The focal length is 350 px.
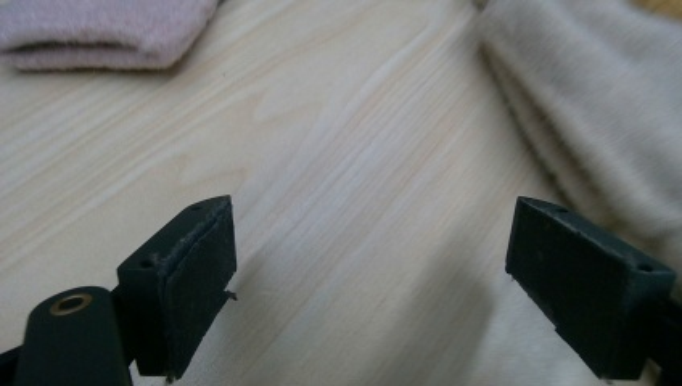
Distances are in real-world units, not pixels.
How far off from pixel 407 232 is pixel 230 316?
0.06 metres

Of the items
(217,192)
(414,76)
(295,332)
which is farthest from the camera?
(414,76)

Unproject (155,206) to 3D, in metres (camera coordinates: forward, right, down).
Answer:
(0.119, -0.064, 0.005)

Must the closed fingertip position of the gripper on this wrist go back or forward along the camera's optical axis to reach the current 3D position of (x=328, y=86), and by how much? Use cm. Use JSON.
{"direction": "forward", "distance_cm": 3.2}

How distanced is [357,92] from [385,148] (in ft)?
0.10

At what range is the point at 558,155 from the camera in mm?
123

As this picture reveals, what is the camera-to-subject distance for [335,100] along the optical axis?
0.467 ft

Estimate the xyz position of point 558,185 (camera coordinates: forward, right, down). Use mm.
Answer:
(127, 79, -3)

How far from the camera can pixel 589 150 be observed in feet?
0.36

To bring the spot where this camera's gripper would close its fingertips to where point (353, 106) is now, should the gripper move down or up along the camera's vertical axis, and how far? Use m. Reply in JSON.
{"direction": "up", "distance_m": 0.042}

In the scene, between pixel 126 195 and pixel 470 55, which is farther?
pixel 470 55

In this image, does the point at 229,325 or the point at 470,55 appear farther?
the point at 470,55

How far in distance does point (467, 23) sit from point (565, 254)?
135mm

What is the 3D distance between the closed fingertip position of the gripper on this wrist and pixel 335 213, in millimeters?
13

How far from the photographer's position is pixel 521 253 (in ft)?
0.28

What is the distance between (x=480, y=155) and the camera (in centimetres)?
13.2

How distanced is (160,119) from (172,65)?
1.17 inches

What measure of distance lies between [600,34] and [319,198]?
113 mm

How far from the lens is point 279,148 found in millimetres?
131

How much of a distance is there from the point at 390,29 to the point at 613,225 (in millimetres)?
121

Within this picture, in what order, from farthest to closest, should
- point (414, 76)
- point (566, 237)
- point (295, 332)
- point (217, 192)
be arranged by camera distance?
point (414, 76)
point (217, 192)
point (295, 332)
point (566, 237)

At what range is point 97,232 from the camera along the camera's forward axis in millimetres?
114

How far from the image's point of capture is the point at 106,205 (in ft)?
0.39

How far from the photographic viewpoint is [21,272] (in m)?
0.11

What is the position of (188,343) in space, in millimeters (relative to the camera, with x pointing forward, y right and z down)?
(65, -29, 28)

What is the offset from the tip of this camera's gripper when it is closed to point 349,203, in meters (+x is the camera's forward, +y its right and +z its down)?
(0.008, -0.007, -0.004)
